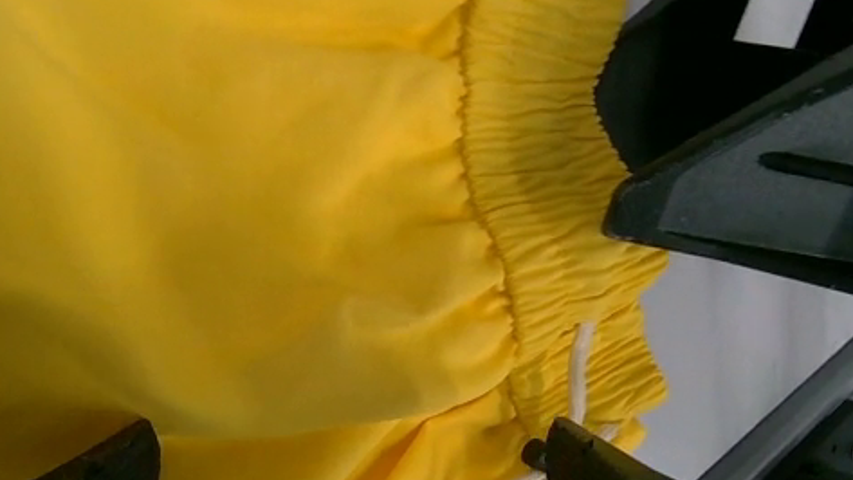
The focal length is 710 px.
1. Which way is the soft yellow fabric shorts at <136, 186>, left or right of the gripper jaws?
Left, that's it.
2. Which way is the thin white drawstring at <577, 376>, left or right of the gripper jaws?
Right, that's it.
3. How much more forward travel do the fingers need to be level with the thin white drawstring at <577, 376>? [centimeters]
About 6.2 cm, forward only.
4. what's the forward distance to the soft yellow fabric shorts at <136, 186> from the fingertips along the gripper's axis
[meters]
Roughly 0.032 m.
